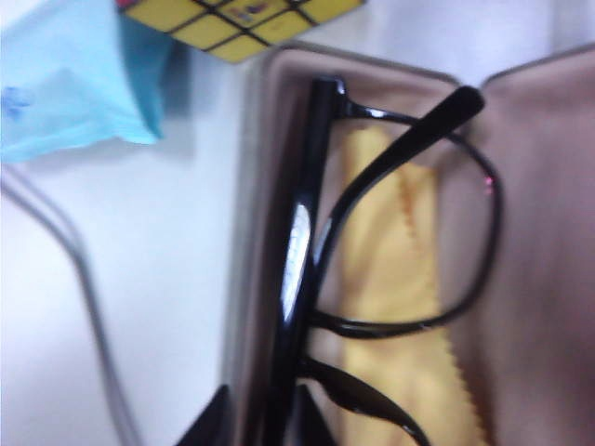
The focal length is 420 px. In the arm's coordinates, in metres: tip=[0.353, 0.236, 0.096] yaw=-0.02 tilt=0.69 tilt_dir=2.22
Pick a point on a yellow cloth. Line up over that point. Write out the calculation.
Yellow cloth: at (389, 239)
Going straight down, the gripper lands at: (331, 341)
Error right in the image ≈ 0.015 m
Error up in the image ≈ 0.032 m
Image right, in the arm's axes = (cos(yaw), sin(yaw)) = (cos(-0.02), sin(-0.02)) = (1.000, -0.020)
Image up, in the arm's axes = (-sin(yaw), cos(yaw)) = (0.020, 1.000)
Move = error right * image right + error up * image up = 0.015 * (1.000, -0.020) + 0.032 * (0.020, 1.000) = (0.016, 0.032) m
New position = tip + move = (0.353, 0.236) + (0.016, 0.032) = (0.369, 0.268) m
Length of the move = sqrt(0.016^2 + 0.032^2) = 0.036 m
Lined up to begin with (within 0.02 m)? 0.036 >= 0.02, so no
